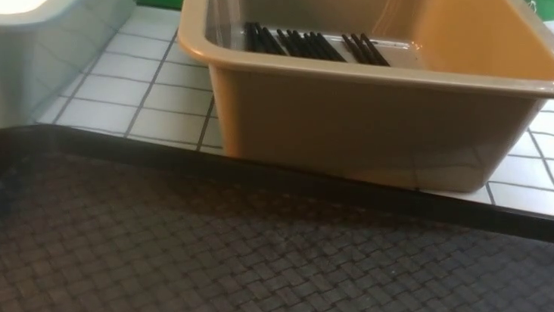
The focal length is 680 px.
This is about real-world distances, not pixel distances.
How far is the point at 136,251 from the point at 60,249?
0.119 ft

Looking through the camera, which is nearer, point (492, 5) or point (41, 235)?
point (41, 235)

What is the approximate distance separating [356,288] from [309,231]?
4.9cm

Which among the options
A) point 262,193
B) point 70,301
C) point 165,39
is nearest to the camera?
point 70,301

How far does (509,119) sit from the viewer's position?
37.6cm

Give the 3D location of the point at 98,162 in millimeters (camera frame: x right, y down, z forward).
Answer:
(-103, 4, 402)

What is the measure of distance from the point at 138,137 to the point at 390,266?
186 mm

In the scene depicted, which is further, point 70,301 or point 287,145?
point 287,145

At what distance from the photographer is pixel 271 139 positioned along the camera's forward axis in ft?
1.31

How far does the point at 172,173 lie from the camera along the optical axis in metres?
0.40

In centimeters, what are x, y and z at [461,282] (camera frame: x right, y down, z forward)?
(9.3, 6.3, 33.9)

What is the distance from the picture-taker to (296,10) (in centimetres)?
61.3

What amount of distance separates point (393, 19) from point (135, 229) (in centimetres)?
35.0

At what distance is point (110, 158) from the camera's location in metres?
0.41

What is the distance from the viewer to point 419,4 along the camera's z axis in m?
0.60

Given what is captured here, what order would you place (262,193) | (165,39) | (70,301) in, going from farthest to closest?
(165,39)
(262,193)
(70,301)

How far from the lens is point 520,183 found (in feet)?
1.41

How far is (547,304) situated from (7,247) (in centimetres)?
26.4

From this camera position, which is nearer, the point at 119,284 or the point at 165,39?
the point at 119,284

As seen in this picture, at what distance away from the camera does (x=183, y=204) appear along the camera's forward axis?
0.38 metres

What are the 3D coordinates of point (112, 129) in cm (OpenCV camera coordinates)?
(-10.5, -1.7, 44.3)

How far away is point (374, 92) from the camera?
36.7cm

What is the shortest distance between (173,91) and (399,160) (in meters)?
0.18
